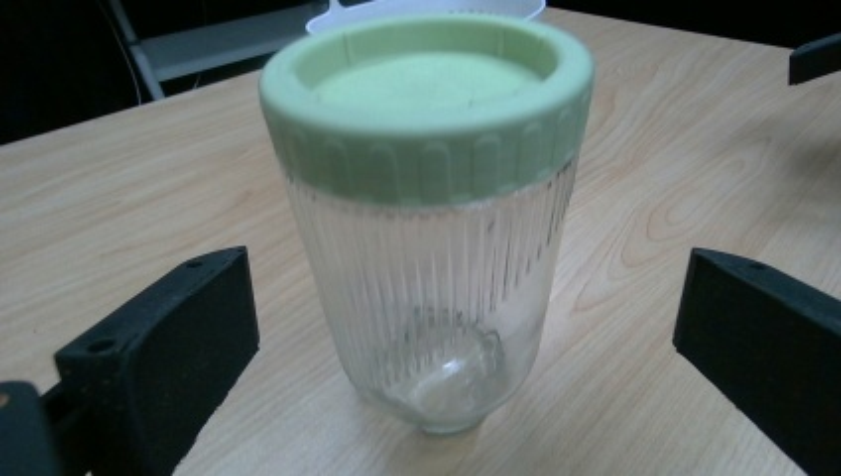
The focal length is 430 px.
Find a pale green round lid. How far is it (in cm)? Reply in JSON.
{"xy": [371, 133], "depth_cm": 7.6}
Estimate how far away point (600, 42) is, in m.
0.52
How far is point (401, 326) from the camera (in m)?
0.11
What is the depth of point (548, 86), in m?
0.09
